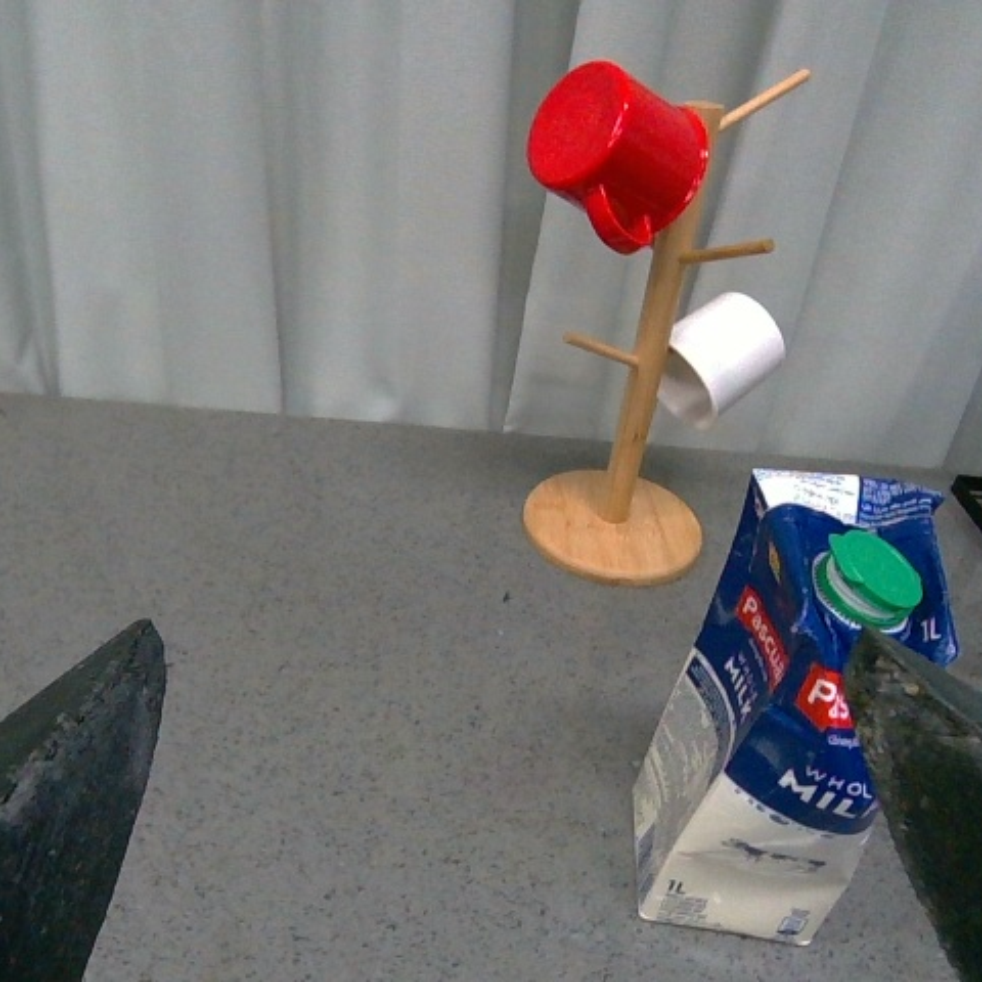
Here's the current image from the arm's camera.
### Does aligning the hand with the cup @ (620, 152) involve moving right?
Yep

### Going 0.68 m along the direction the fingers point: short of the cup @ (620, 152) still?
Nope

